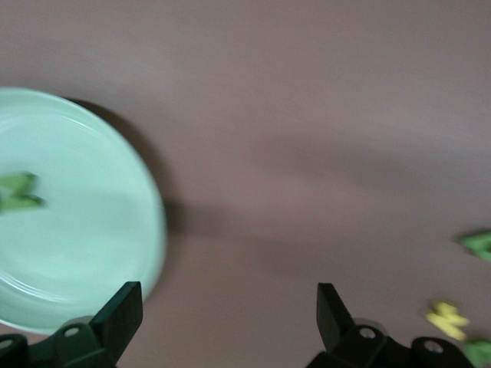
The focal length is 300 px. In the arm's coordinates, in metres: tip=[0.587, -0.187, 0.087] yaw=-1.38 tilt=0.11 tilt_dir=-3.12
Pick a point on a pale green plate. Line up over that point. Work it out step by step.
Pale green plate: at (70, 249)
Going straight down, the gripper lands at: (237, 238)
Gap right in the image ~ -0.146 m
Gap up in the image ~ -0.006 m
Image right, in the arm's axes = (cos(yaw), sin(yaw)) = (cos(-1.38), sin(-1.38)) = (0.190, -0.982)
Image up, in the arm's axes = (-sin(yaw), cos(yaw)) = (0.982, 0.190)
Move = gap right * image right + gap up * image up = -0.146 * (0.190, -0.982) + (-0.006) * (0.982, 0.190) = (-0.034, 0.142) m
Target = tip + move = (0.587, -0.187) + (-0.034, 0.142) = (0.553, -0.045) m
Length of the move = sqrt((-0.034)**2 + 0.142**2) = 0.146 m
Lined up before moving (within 0.02 m)? 0.146 >= 0.02, so no
